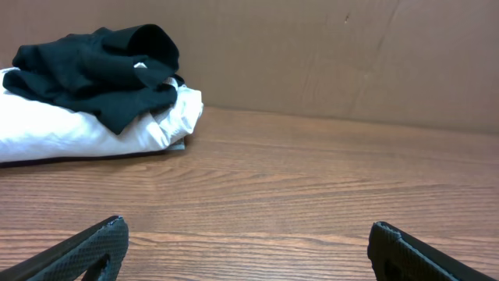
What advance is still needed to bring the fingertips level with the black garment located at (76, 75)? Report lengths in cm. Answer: 26.9
